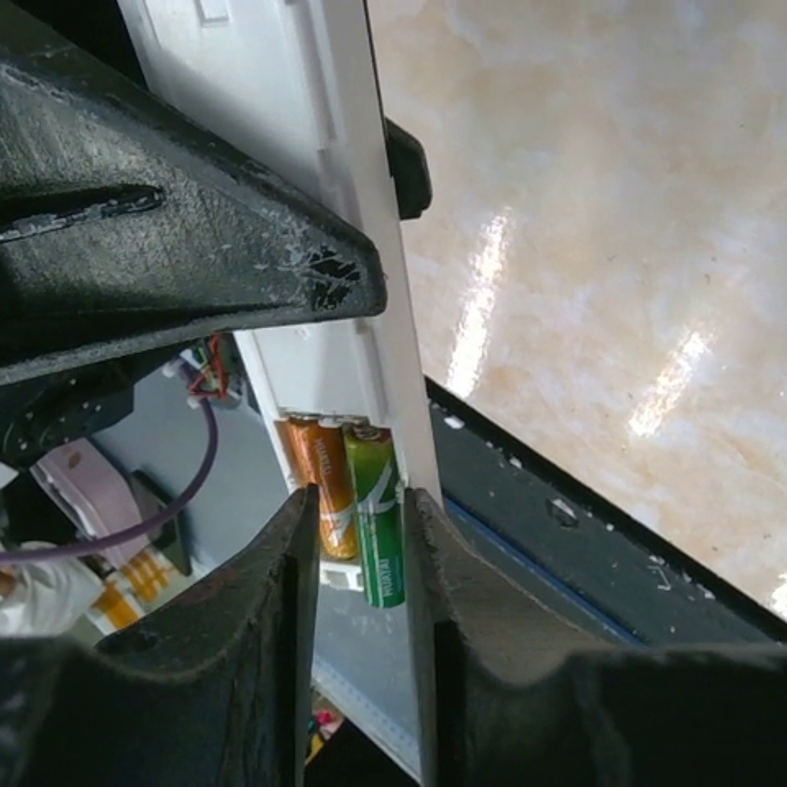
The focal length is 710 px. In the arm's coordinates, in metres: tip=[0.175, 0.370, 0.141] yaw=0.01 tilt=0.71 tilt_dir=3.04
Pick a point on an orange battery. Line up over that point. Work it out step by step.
Orange battery: at (328, 486)
Spot straight below the gripper: (362, 496)
Gap right in the picture ~ -0.007 m
Gap up in the picture ~ 0.001 m
Picture right, in the arm's axes = (cos(yaw), sin(yaw)) = (cos(0.01), sin(0.01)) = (1.000, 0.010)
Picture up, in the arm's axes = (-sin(yaw), cos(yaw)) = (-0.010, 1.000)
Move = gap right * picture right + gap up * picture up = -0.007 * (1.000, 0.010) + 0.001 * (-0.010, 1.000) = (-0.007, 0.001) m
Target = tip + move = (0.175, 0.370) + (-0.007, 0.001) = (0.168, 0.371) m
Length of the move = sqrt((-0.007)**2 + 0.001**2) = 0.007 m
Lined up before the move (within 0.02 m)? 0.007 < 0.02, so yes
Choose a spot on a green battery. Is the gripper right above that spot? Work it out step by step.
Green battery: at (381, 548)
Spot straight below the gripper: (362, 496)
Gap right in the picture ~ 0.006 m
Gap up in the picture ~ -0.013 m
Picture right, in the arm's axes = (cos(yaw), sin(yaw)) = (cos(0.01), sin(0.01)) = (1.000, 0.010)
Picture up, in the arm's axes = (-sin(yaw), cos(yaw)) = (-0.010, 1.000)
Move = gap right * picture right + gap up * picture up = 0.006 * (1.000, 0.010) + (-0.013) * (-0.010, 1.000) = (0.006, -0.013) m
Target = tip + move = (0.175, 0.370) + (0.006, -0.013) = (0.181, 0.357) m
Length of the move = sqrt(0.006**2 + (-0.013)**2) = 0.014 m
Lined up (within 0.02 m)? 0.014 < 0.02, so yes
